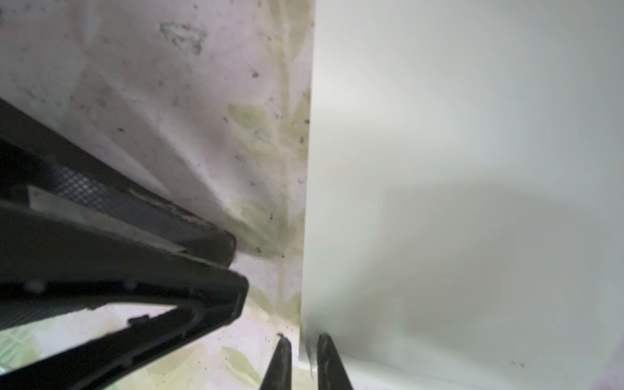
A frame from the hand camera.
Estimate the distance between the camera and the point at (41, 41). In cm, please. Digits only. 8.1
Estimate the distance between the camera and the point at (274, 257). In cm, please. Digits only. 9.7
Estimate the distance between the camera and the point at (267, 281). In cm, please. Digits only. 10.1
Estimate the distance between the camera and the point at (193, 192). In cm, please. Digits only. 9.2
Estimate the distance between the camera and the point at (229, 51). In cm, please. Digits only. 7.5
Estimate the distance between the camera and the point at (245, 281). In cm, please. Digits only. 7.8
